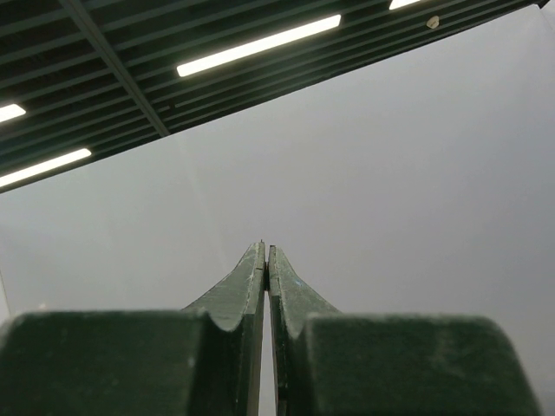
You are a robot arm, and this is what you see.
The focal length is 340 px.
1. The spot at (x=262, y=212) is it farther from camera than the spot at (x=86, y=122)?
No
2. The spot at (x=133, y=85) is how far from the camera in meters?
~2.14 m
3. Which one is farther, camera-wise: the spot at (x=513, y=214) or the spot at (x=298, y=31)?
The spot at (x=298, y=31)
